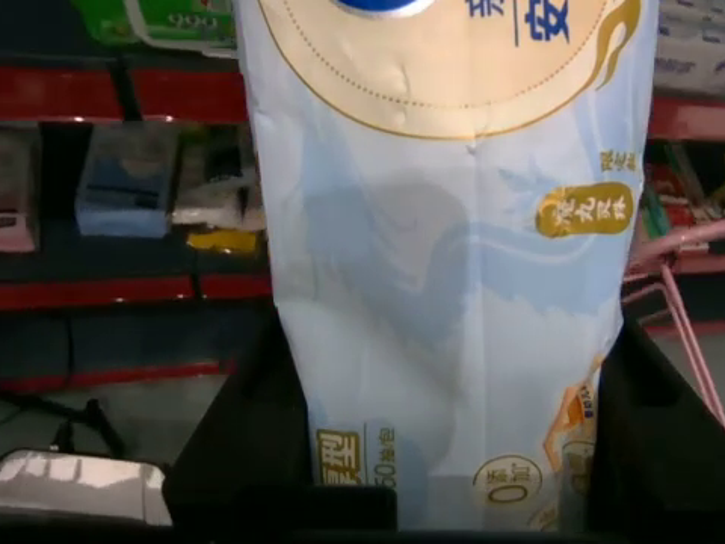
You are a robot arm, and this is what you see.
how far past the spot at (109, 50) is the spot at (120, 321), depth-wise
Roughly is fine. 71 cm
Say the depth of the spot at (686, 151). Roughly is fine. 95 cm
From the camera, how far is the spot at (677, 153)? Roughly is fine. 94 cm
